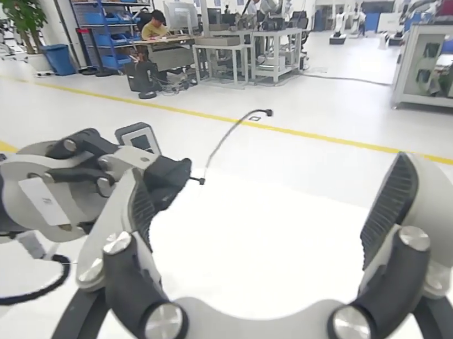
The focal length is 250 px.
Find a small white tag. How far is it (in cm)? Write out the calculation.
Position in the image: (33, 188)
Edges: (27, 178), (60, 225)
Span in the image = √((60 − 27)² + (225 − 178)²) = 57 px
Real span ≈ 3.8 cm
Depth = focal length × real span / span in the image = 250 × 3.8 / 57 = 16.7 cm
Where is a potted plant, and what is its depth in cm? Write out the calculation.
Position in the image: (19, 1)
Edges: (8, 17), (38, 0)
Span in the image = √((38 − 8)² + (17 − 0)²) = 34 px
Real span ≈ 54.7 cm
Depth = focal length × real span / span in the image = 250 × 54.7 / 34 = 402.2 cm
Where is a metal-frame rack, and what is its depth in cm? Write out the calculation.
Position in the image: (97, 30)
Edges: (76, 27), (153, 5)
Span in the image = √((153 − 76)² + (27 − 5)²) = 80 px
Real span ≈ 142.7 cm
Depth = focal length × real span / span in the image = 250 × 142.7 / 80 = 445.9 cm
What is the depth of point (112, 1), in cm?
432.3
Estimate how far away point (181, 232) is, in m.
0.512
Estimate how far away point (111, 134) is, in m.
2.486
